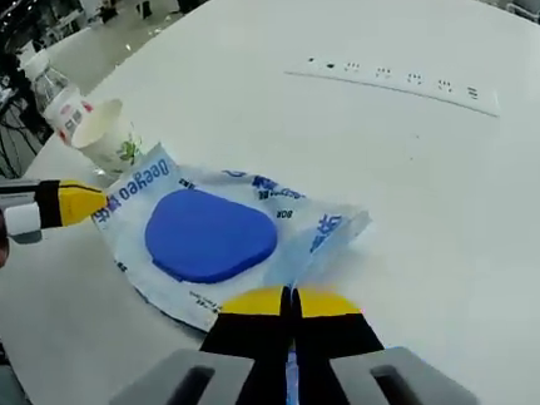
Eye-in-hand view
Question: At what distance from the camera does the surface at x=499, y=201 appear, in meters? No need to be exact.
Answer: Maybe 0.17 meters.

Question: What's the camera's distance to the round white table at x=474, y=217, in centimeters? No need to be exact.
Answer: Depth: 17 centimeters.

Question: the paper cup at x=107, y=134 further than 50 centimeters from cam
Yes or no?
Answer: no

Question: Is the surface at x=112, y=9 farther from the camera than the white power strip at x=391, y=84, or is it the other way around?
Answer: Probably the surface at x=112, y=9.

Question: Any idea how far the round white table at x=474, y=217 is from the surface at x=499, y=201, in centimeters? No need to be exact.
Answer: Somewhere around 4 centimeters.

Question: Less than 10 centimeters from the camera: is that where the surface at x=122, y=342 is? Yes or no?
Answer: no

